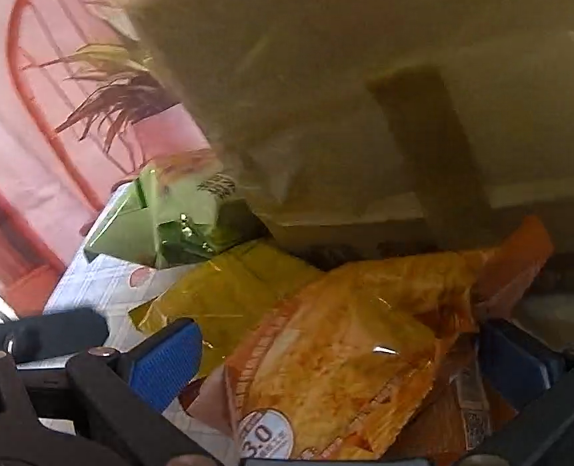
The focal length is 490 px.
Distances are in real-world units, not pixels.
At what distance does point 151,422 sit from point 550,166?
163 mm

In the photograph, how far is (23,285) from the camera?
759 mm

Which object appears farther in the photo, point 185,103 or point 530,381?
point 185,103

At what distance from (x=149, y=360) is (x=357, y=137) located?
0.420ft

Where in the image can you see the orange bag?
[341,345]

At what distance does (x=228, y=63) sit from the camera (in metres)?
0.195

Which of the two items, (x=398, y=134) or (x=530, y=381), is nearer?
(x=530, y=381)

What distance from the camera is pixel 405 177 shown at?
8.00 inches

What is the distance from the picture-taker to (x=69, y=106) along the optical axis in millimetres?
577

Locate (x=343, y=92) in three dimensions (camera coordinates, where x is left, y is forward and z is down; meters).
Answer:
(-0.021, 0.183, -0.053)

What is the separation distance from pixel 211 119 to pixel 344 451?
16.8cm

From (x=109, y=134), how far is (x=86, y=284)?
215 millimetres

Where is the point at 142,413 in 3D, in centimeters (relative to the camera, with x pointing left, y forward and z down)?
(2.3, 7.2, 2.8)

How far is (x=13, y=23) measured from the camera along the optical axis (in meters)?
0.499

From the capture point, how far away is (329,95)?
0.187m

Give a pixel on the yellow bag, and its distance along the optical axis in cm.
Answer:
[229, 285], 27.2 cm

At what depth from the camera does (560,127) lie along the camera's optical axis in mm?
153

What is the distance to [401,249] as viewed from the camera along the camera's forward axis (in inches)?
9.49

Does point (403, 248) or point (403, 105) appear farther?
point (403, 248)
